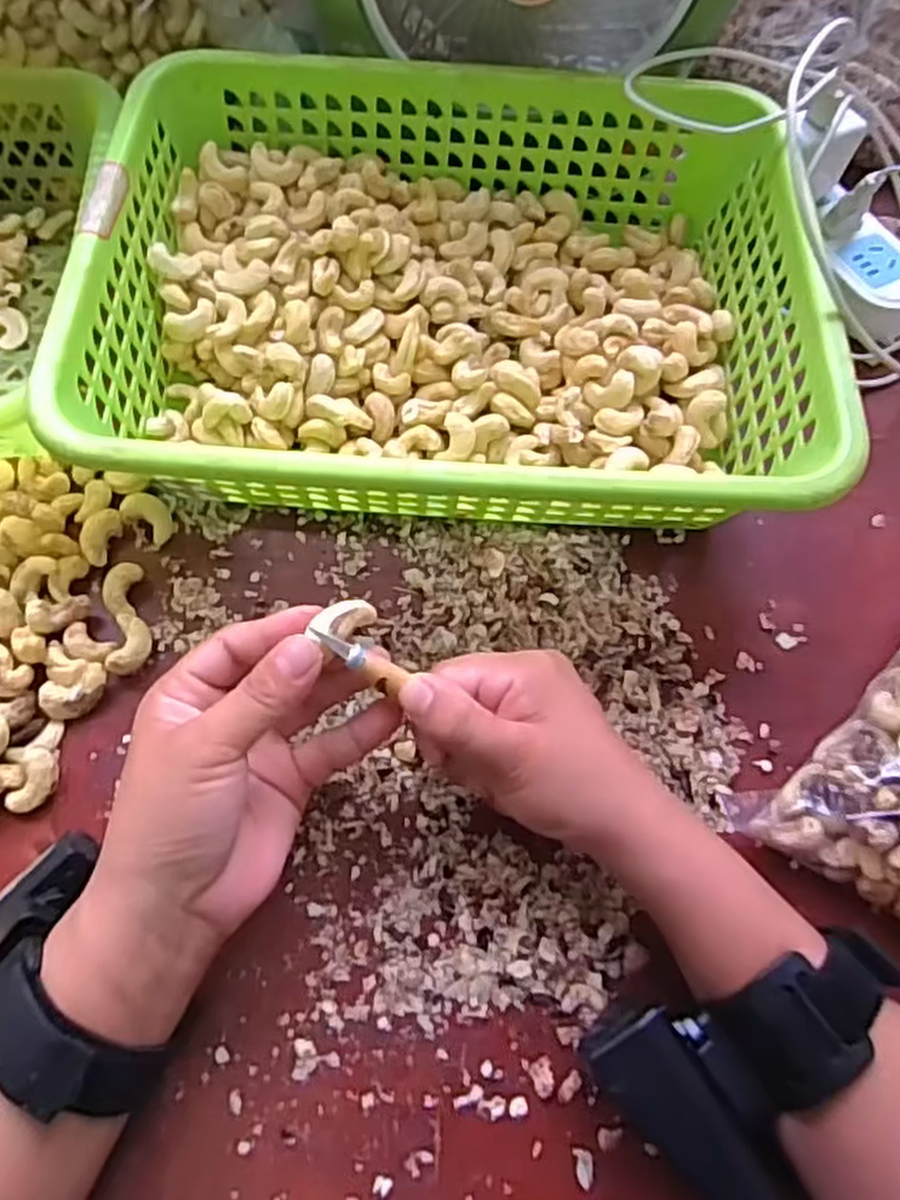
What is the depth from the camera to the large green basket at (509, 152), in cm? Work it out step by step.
Edges: (40, 335), (862, 393)
Physical size parallel to the image plane: about 42.3 cm
Size in the image = sqrt((862 - 40)^2 + (393 - 335)^2) = 824 px
Focal length: about 790 px
Depth = focal length * physical size / size in the image = 790 * 42.3 / 824 = 40.6 cm
